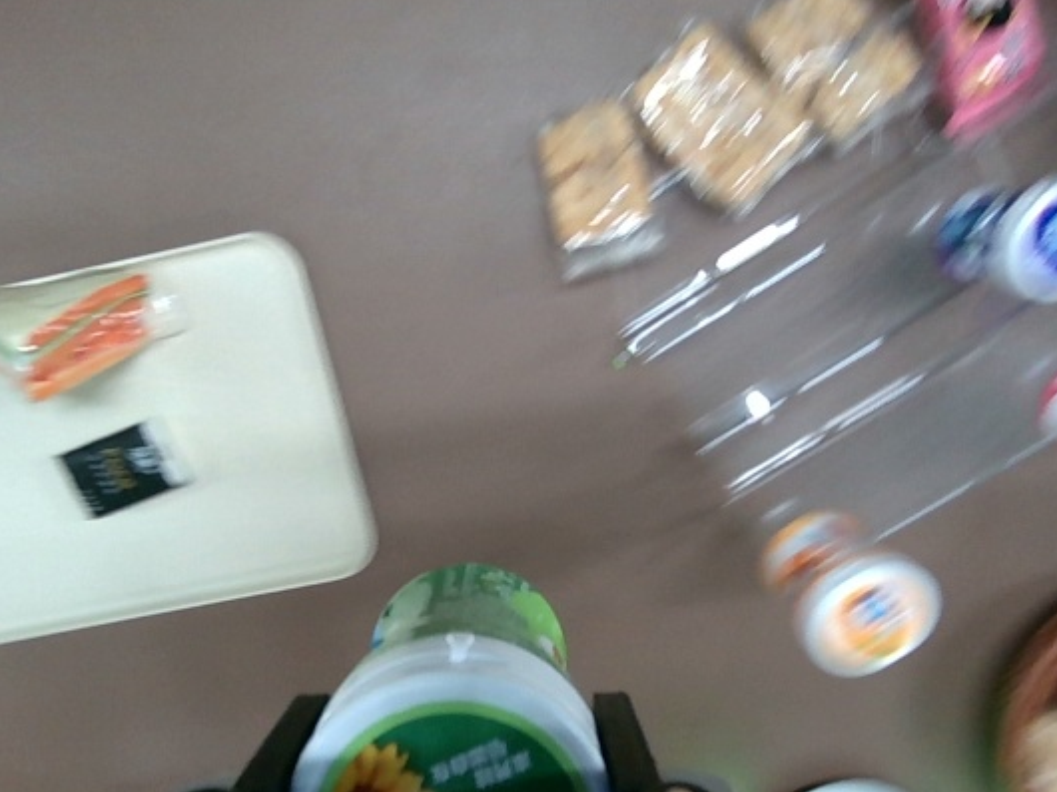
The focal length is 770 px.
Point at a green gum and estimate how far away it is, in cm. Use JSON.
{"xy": [449, 771], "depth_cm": 12.0}
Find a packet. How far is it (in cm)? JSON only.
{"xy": [116, 467], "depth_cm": 57.5}
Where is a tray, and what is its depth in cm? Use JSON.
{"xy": [226, 437], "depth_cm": 58.0}
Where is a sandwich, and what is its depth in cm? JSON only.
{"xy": [68, 328], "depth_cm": 48.7}
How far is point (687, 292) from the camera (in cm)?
55.4
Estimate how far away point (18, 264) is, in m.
0.55
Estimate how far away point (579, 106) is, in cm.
52.2
